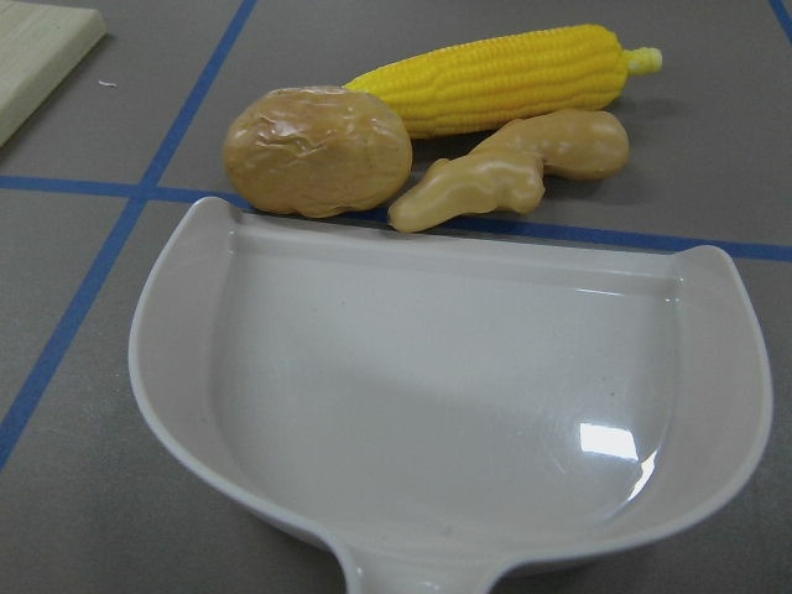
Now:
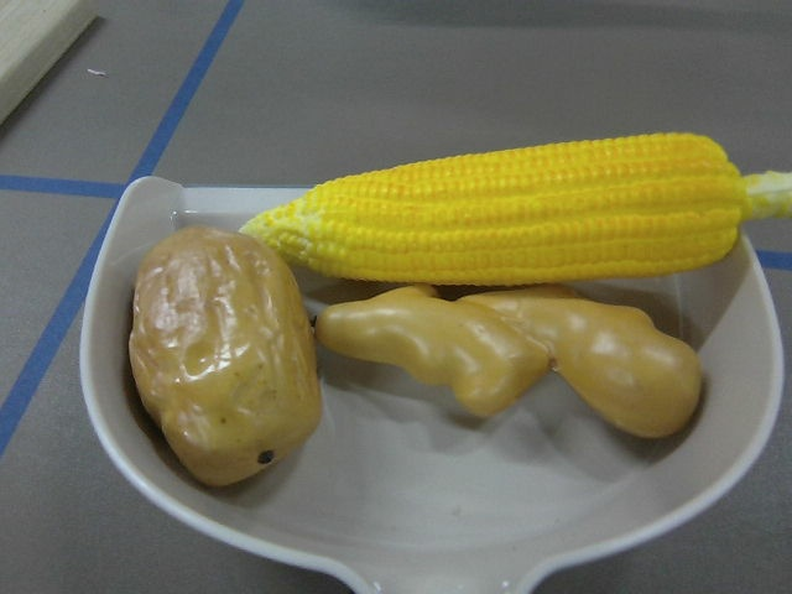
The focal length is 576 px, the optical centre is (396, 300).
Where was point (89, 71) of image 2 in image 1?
[100, 83]
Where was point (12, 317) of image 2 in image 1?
[32, 304]
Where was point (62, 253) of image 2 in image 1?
[78, 246]
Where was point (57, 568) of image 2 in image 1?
[80, 530]
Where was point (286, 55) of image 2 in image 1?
[287, 69]
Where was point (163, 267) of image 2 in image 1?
moved
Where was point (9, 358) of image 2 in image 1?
[29, 341]
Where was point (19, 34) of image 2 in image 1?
[34, 47]
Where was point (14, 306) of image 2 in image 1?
[33, 294]
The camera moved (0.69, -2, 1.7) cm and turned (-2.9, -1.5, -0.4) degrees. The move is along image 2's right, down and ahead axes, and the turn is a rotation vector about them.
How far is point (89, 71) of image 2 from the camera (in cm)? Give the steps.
Same point in image 1: (100, 83)
Lens distortion: small
Without the rotation = (100, 83) rotated by (2.9, 1.5, 0.4) degrees = (115, 50)
Parallax in x = 115 - 89 = 26 px
Pixels from centre = 115 - 396 = -281 px
Depth = (focal length · move right - pixels from centre · move ahead) / parallax = (576 · 0.69 - (-281) · 1.7) / 26 = (397.44 - (-477.7)) / 26 = 875.14 / 26 = 33.7 cm
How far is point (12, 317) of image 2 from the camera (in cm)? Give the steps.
Same point in image 1: (32, 304)
Lens distortion: small
Without the rotation = (32, 304) rotated by (2.9, 1.5, 0.4) degrees = (52, 273)
Parallax in y = 273 - 317 = -44 px
Pixels from centre = 273 - 300 = -27 px
Depth = (focal length · move down - pixels from centre · move ahead) / parallax = (576 · (-2) - (-27) · 1.7) / (-44) = (-1152 - (-45.9)) / (-44) = -1106.1 / (-44) = 25.1 cm
